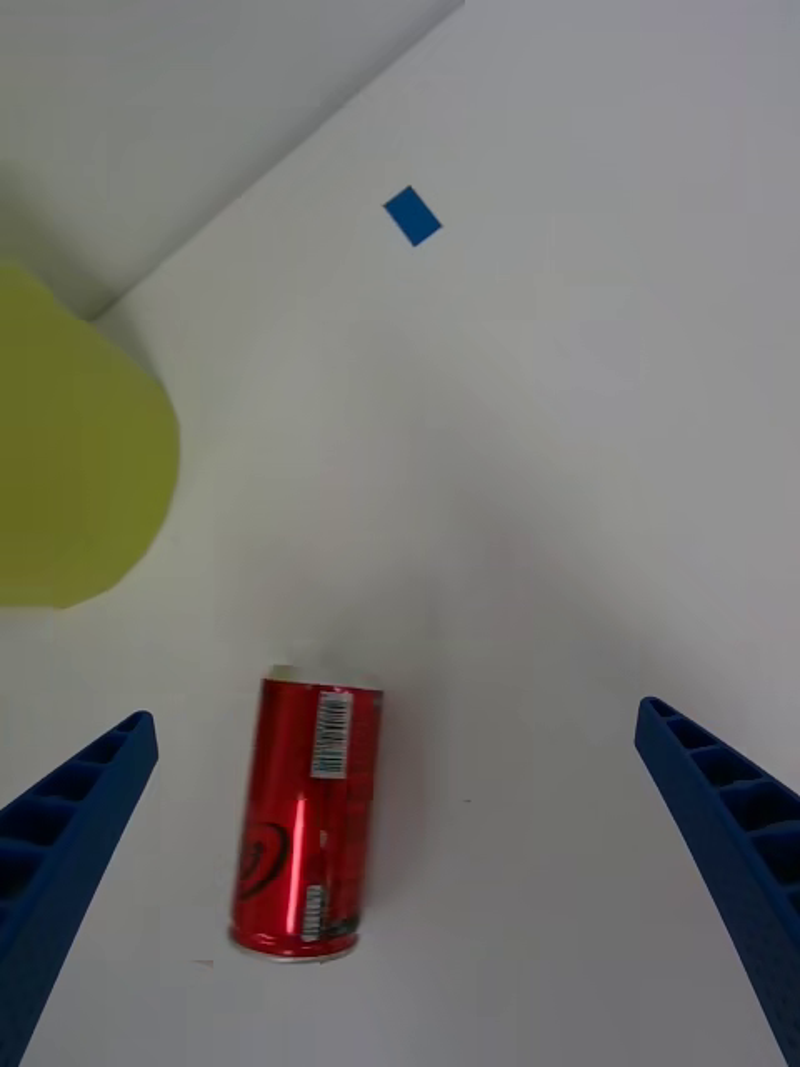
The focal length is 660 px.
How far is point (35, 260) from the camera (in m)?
0.38
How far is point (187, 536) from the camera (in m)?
0.36
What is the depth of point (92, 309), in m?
0.42
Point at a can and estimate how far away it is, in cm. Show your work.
Position in the image: (309, 811)
Edges: (290, 959), (326, 683)
Size in the image = √((326 - 290)² + (959 - 683)²) = 278 px
Real size ≈ 10.0 cm
Distance = focal length · real size / size in the image = 660 · 10.0 / 278 = 23.7 cm
